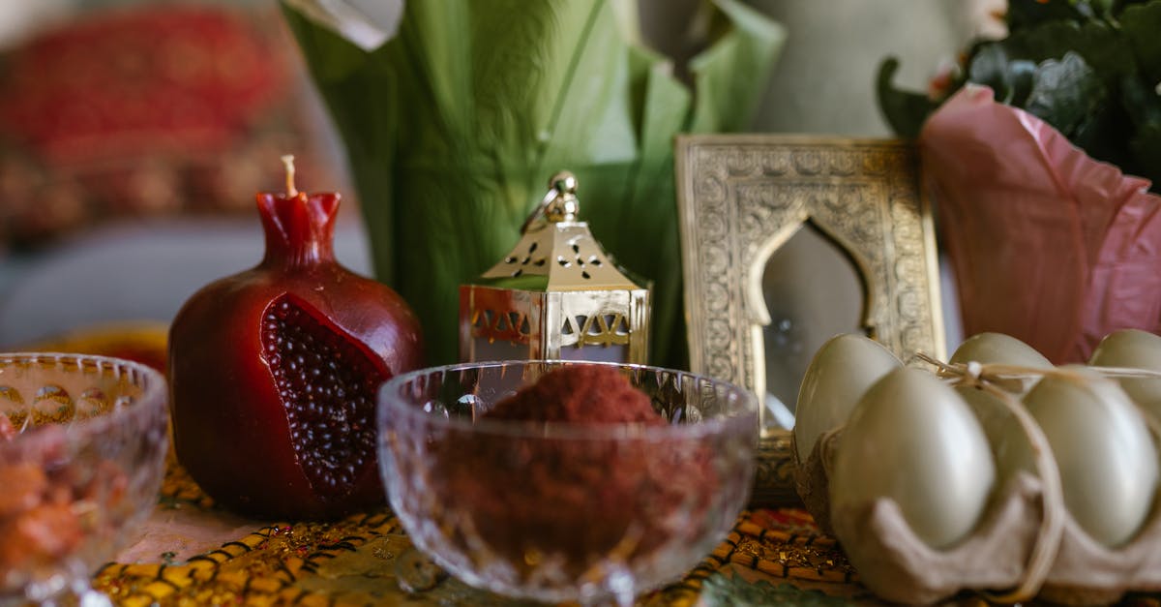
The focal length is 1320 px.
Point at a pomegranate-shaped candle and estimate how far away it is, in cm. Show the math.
Position in the image: (288, 370)
Endpoints: (267, 516), (291, 161)
Size in the image = √((291 − 267)² + (516 − 161)²) = 356 px
Physical size ≈ 12.0 cm
Depth = focal length × physical size ÷ size in the image = 1320 × 12.0 ÷ 356 = 44.5 cm
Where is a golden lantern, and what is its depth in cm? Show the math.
Position in the image: (555, 294)
Endpoints: (460, 306), (648, 289)
Size in the image = √((648 − 460)² + (306 − 289)²) = 189 px
Physical size ≈ 6.7 cm
Depth = focal length × physical size ÷ size in the image = 1320 × 6.7 ÷ 189 = 46.8 cm
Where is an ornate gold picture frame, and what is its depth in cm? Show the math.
Position in the image: (766, 219)
Endpoints: (756, 501), (832, 138)
Size in the image = √((832 − 756)² + (501 − 138)²) = 371 px
Physical size ≈ 14.7 cm
Depth = focal length × physical size ÷ size in the image = 1320 × 14.7 ÷ 371 = 52.3 cm
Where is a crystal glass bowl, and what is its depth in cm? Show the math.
Position in the image: (565, 479)
Endpoints: (384, 472), (747, 490)
Size in the image = √((747 − 384)² + (490 − 472)²) = 363 px
Physical size ≈ 9.6 cm
Depth = focal length × physical size ÷ size in the image = 1320 × 9.6 ÷ 363 = 34.9 cm
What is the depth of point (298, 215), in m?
0.459
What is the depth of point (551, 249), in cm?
46.9
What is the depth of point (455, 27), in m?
0.546
